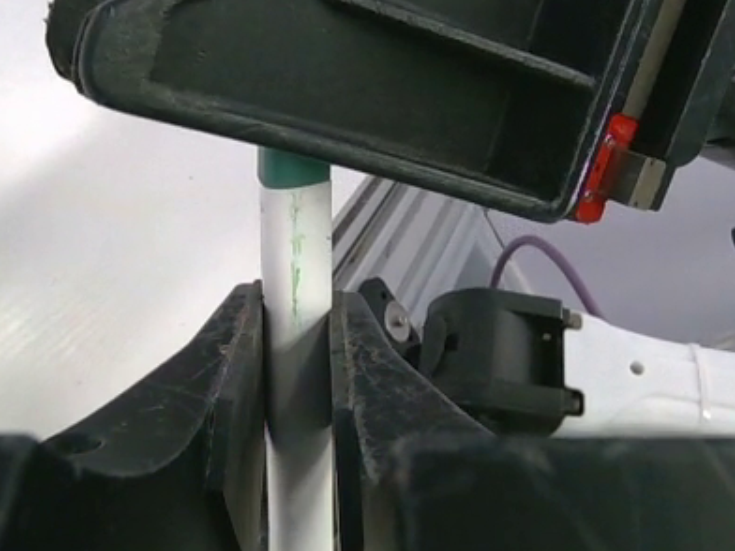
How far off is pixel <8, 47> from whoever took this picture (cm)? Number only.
33.1

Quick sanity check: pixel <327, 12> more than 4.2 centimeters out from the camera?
Yes

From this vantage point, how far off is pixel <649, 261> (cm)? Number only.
68.7

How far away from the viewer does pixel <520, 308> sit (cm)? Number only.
37.8

